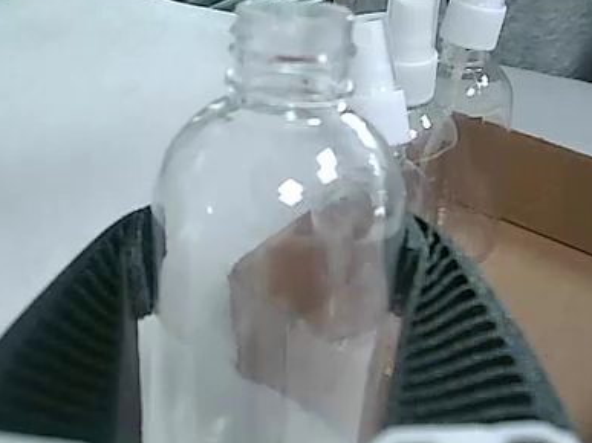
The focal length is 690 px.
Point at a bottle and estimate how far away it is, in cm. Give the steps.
Location: (282, 194)
Edges: (160, 257), (394, 267)
Size in pixels = sqrt((394 - 160)**2 + (267 - 257)**2) = 234 px
True size ~ 4.3 cm
Depth = focal length * true size / size in pixels = 690 * 4.3 / 234 = 12.7 cm
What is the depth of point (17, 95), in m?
0.580
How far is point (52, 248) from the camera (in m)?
0.393
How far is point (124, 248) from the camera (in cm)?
12.3
